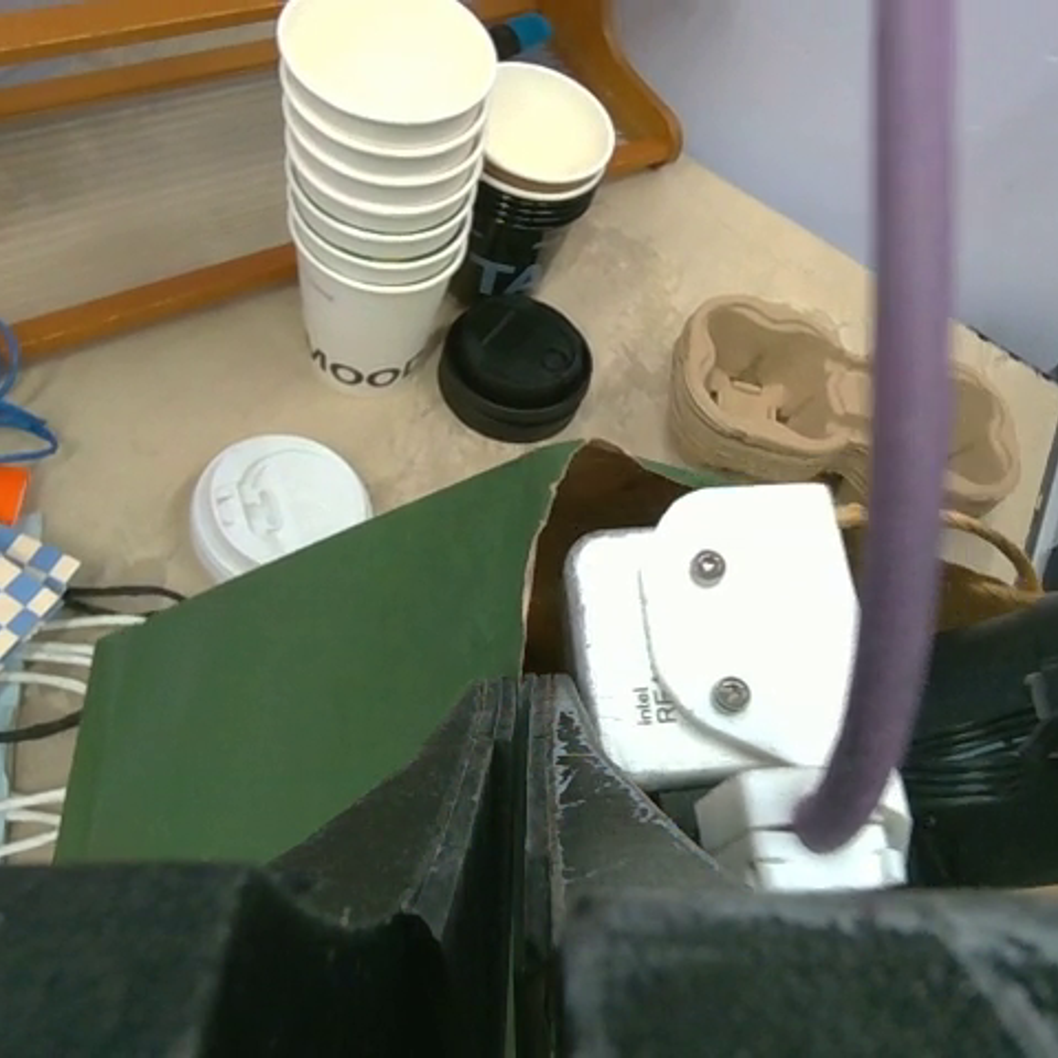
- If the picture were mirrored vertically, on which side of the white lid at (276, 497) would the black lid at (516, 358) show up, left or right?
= right
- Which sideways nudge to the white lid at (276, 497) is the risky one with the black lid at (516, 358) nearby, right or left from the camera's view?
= right
